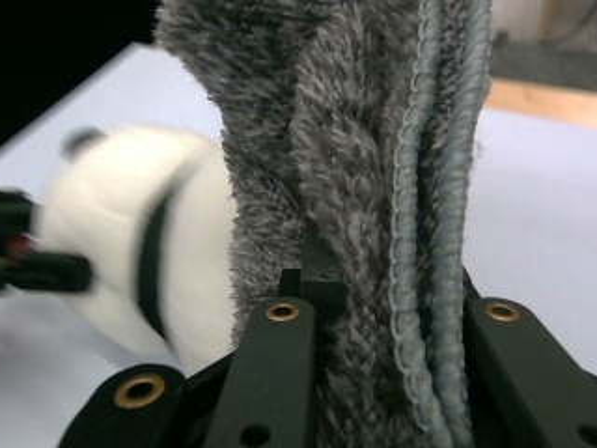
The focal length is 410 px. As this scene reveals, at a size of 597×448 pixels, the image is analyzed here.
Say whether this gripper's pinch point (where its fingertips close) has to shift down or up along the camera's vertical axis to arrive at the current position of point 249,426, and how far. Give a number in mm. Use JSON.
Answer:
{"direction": "down", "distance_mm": 19}

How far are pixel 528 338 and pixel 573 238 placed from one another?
232mm

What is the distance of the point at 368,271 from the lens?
8.1cm

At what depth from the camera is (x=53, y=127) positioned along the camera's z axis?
529 mm

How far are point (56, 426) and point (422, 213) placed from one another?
1.002 ft

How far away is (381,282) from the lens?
7.9 centimetres

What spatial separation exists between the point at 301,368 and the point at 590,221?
0.898 ft

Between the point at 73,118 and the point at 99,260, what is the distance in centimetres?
38.4

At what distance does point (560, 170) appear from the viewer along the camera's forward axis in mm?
283

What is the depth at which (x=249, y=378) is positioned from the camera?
6.2cm

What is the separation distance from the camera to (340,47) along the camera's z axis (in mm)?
90

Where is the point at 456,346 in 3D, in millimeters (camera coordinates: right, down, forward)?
(29, 22, 71)

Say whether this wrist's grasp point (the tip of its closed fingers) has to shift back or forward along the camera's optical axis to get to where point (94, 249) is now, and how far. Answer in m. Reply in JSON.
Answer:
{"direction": "forward", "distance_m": 0.113}

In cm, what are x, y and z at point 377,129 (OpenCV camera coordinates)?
(1.7, -2.0, 8.6)

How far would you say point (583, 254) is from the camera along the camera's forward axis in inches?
9.52

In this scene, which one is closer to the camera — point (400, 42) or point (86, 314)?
point (400, 42)

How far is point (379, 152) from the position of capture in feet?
0.277

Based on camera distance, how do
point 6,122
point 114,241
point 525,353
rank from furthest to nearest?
point 6,122
point 114,241
point 525,353

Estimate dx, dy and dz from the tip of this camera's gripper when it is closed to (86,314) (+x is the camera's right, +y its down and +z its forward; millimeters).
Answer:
(-141, 46, 136)

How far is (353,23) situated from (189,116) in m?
0.400

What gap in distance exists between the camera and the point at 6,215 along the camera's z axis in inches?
10.33

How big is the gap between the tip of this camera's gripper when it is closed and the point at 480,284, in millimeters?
174

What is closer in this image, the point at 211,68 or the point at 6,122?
the point at 211,68

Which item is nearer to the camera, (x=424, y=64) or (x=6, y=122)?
(x=424, y=64)

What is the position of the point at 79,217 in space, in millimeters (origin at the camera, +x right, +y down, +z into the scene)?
(-116, -3, 227)

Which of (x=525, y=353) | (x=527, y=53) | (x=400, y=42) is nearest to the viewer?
(x=525, y=353)

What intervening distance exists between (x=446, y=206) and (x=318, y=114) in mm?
36
